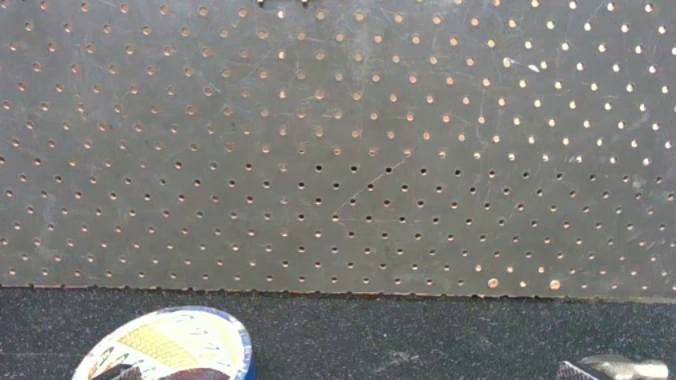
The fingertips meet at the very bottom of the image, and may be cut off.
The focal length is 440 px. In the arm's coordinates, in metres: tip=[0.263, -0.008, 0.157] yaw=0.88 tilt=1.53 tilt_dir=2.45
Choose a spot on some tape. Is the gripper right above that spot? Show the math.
Tape: pixel (172, 366)
Going straight down, the gripper lands: below the picture
Offset right in the picture ~ -0.111 m
Offset up in the picture ~ 0.126 m
Picture right, in the arm's axes = (cos(yaw), sin(yaw)) = (cos(0.88), sin(0.88)) = (0.637, 0.771)
Picture up, in the arm's axes = (-sin(yaw), cos(yaw)) = (-0.771, 0.637)
Move = offset right * picture right + offset up * picture up = -0.111 * (0.637, 0.771) + 0.126 * (-0.771, 0.637) = (-0.168, -0.005) m
New position = tip + move = (0.263, -0.008) + (-0.168, -0.005) = (0.095, -0.013) m
Distance to move = sqrt((-0.168)**2 + (-0.005)**2) = 0.168 m
Lined up (within 0.02 m)? 0.168 >= 0.02, so no
